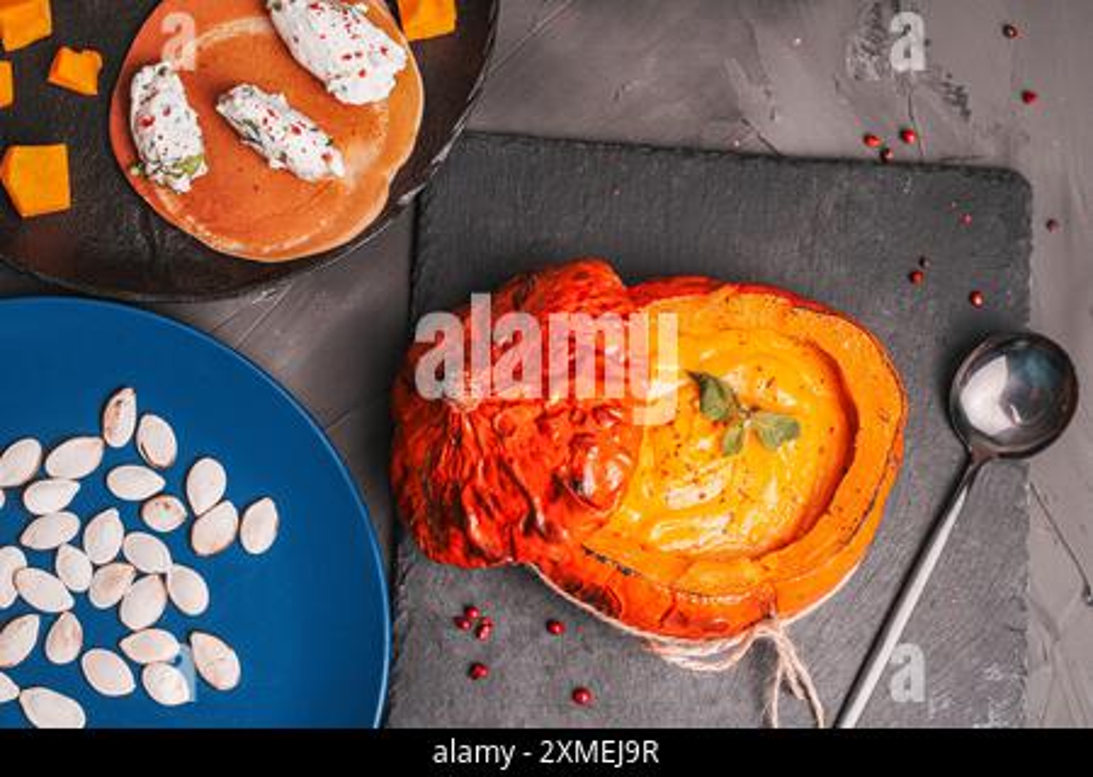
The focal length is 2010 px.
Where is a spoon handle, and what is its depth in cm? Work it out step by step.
Location: (904, 603)
Opposite edges: (841, 727), (977, 460)
Span in pixels = sqrt((977 - 841)^2 + (727 - 460)^2) = 300 px
Real span ≈ 10.4 cm
Depth = focal length * real span / span in pixels = 2010 * 10.4 / 300 = 69.7 cm
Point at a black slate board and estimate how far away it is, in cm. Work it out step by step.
Location: (807, 258)
Opposite edges: (671, 724), (802, 161)
Span in pixels = sqrt((802 - 671)^2 + (724 - 161)^2) = 578 px
Real span ≈ 20.5 cm
Depth = focal length * real span / span in pixels = 2010 * 20.5 / 578 = 71.3 cm
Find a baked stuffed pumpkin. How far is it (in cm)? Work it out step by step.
Location: (678, 469)
Opposite edges: (397, 479), (902, 440)
Span in pixels = sqrt((902 - 397)^2 + (479 - 440)^2) = 507 px
Real span ≈ 16.3 cm
Depth = focal length * real span / span in pixels = 2010 * 16.3 / 507 = 64.6 cm
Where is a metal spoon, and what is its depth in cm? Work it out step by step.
Location: (992, 428)
Opposite edges: (841, 724), (1045, 341)
Span in pixels = sqrt((1045 - 841)^2 + (724 - 341)^2) = 434 px
Real span ≈ 15.2 cm
Depth = focal length * real span / span in pixels = 2010 * 15.2 / 434 = 70.4 cm
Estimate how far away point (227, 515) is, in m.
0.685
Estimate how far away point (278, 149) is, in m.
0.674
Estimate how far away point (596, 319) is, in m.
0.633
